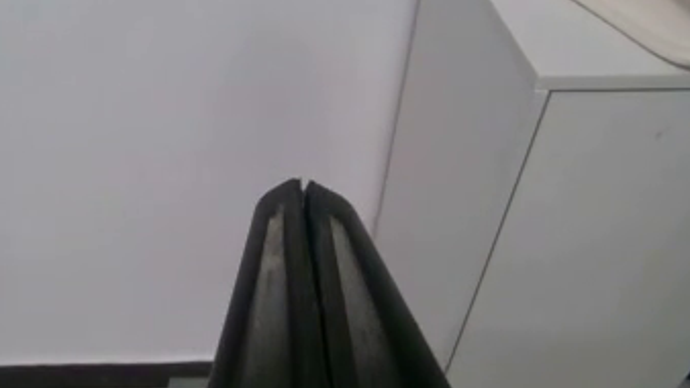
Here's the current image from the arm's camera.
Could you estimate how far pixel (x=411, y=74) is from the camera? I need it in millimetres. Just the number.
613

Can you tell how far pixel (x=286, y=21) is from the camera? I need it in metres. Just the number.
0.590

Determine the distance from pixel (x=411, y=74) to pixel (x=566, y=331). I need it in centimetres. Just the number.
25.3

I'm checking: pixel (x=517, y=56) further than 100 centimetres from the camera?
No

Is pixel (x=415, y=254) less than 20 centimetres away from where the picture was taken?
No

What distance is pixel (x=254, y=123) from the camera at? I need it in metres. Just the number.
0.650

